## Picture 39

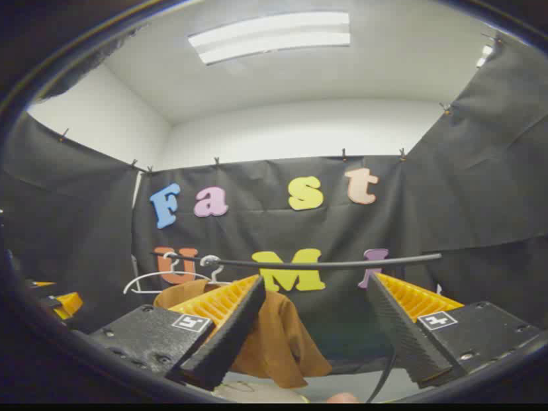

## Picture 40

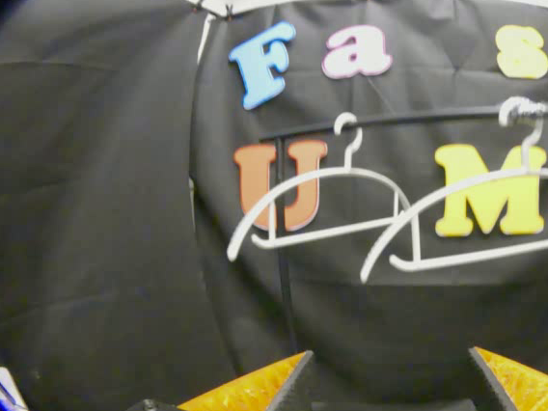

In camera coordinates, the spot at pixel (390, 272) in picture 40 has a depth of 760 millimeters.
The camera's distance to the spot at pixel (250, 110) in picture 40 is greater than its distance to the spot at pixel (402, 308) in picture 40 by 257 millimeters.
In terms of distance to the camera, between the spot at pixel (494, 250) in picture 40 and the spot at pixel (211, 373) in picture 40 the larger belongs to the spot at pixel (211, 373) in picture 40.
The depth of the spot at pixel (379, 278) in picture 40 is 776 millimeters.
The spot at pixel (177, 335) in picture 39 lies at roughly 67 millimeters from the camera.
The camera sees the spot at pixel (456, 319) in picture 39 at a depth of 55 millimeters.
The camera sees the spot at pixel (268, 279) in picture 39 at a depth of 1150 millimeters.
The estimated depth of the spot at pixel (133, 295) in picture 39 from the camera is 937 millimeters.
